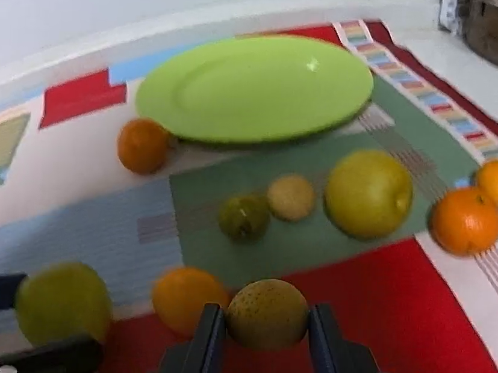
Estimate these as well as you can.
Would rotating the camera to the right push the large yellow-green fruit at (370, 189) further from the centre of view? no
Assuming the small yellow fruit at (266, 316) and the large yellow-green fruit at (370, 189) were identical in real size, which would cover fewer pixels, the large yellow-green fruit at (370, 189) or the small yellow fruit at (266, 316)? the large yellow-green fruit
To slide the large yellow-green fruit at (370, 189) horizontally in the image until it touches the small yellow fruit at (266, 316), which way does the large yellow-green fruit at (370, 189) move, right or left? left
With only a small cloth at hand, which would be harder to cover completely, the large yellow-green fruit at (370, 189) or the small yellow fruit at (266, 316)? the large yellow-green fruit
When resizing the outline of the small yellow fruit at (266, 316) to match the large yellow-green fruit at (370, 189), would a scale factor above 1 be an error? no
